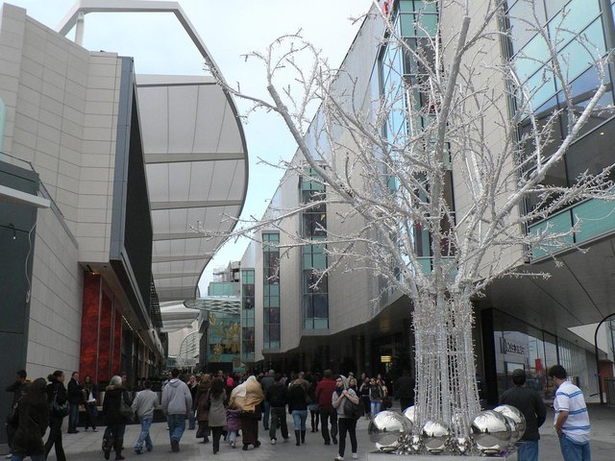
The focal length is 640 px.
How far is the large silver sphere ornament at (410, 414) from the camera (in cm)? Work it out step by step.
Edge pixels: (412, 405), (411, 423)
Actual span ≈ 20.9 cm
Span in pixels = √((412 − 411)² + (423 − 405)²) = 18 px
Depth = focal length × actual span / span in pixels = 640 × 20.9 / 18 = 743.1 cm
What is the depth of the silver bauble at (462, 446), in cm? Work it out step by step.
Edge pixels: (450, 445), (470, 445)
Actual span ≈ 20.5 cm
Span in pixels = 470 − 450 = 20 px
Depth = focal length × actual span / span in pixels = 640 × 20.5 / 20 = 656.0 cm
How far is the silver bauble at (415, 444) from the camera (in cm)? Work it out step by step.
Edge pixels: (414, 433), (414, 454)
Actual span ≈ 21.9 cm
Span in pixels = 454 − 433 = 21 px
Depth = focal length × actual span / span in pixels = 640 × 21.9 / 21 = 667.4 cm
